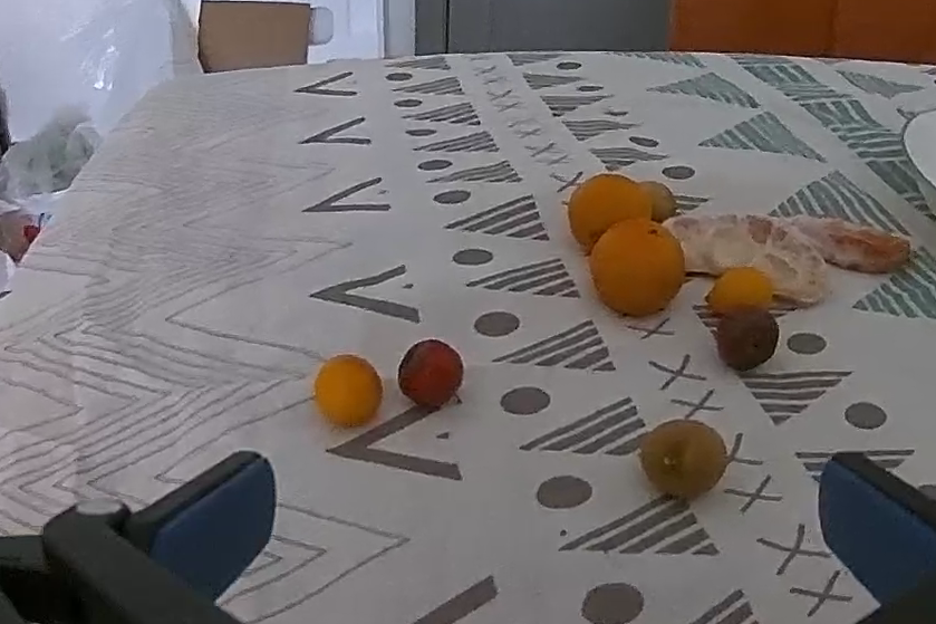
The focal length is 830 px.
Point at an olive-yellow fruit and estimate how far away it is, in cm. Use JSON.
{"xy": [684, 458], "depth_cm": 26.3}
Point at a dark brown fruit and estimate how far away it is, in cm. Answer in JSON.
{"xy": [748, 341], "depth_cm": 32.1}
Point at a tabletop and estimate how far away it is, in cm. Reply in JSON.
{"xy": [171, 232], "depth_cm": 38.3}
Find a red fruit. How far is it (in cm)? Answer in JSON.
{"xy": [430, 372], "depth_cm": 29.2}
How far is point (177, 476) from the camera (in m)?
0.256
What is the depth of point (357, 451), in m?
0.276
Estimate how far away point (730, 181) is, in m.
0.459
